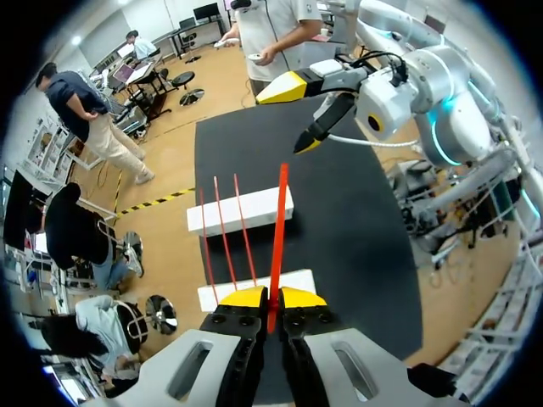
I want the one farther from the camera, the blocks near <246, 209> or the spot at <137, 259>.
The spot at <137, 259>
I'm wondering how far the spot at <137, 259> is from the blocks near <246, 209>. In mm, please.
1460 mm
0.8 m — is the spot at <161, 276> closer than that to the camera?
No
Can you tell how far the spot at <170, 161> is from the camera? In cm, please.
157.1 cm
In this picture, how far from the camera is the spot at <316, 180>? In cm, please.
57.9 cm
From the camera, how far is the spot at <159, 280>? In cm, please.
122.4 cm
